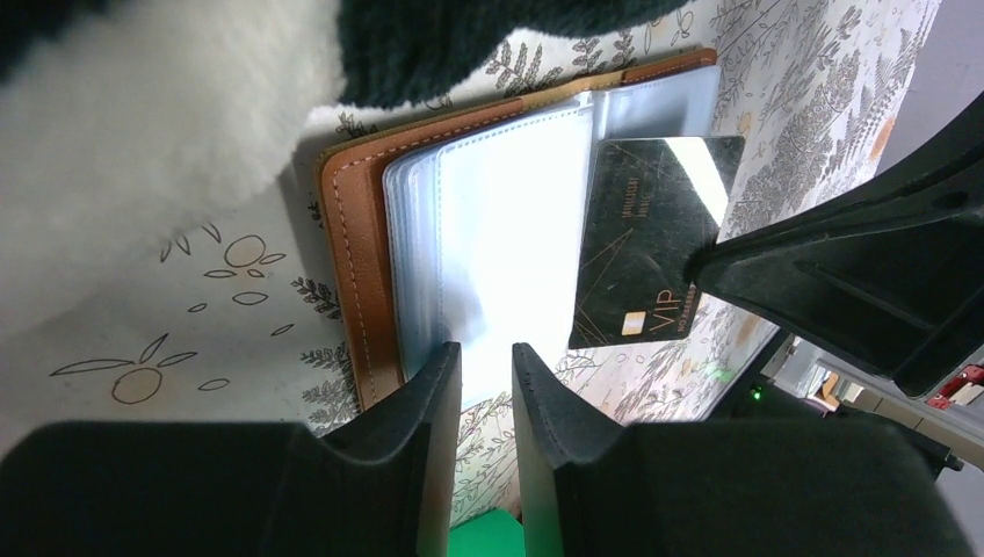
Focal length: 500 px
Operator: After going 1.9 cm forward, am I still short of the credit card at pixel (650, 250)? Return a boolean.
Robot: True
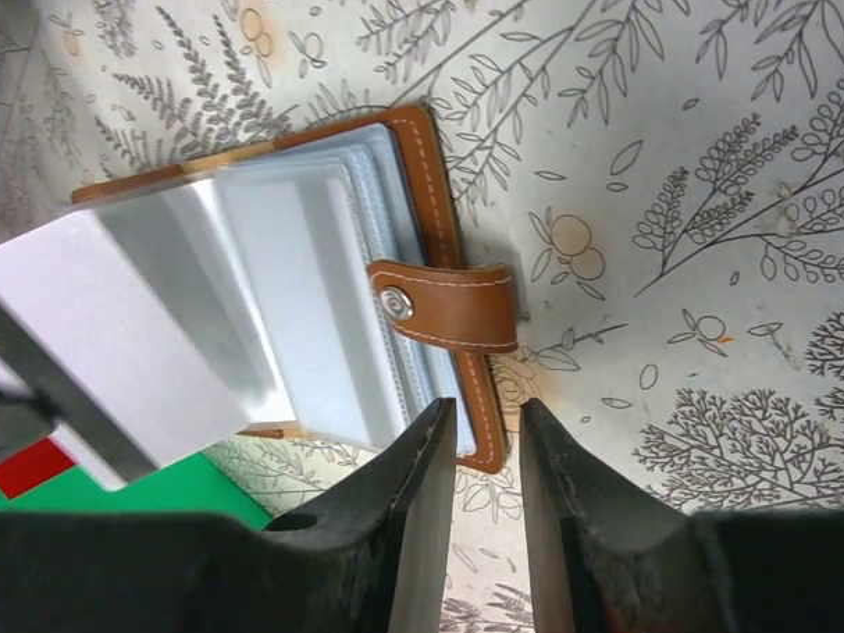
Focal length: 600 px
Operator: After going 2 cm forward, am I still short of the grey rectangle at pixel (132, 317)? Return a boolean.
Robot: True
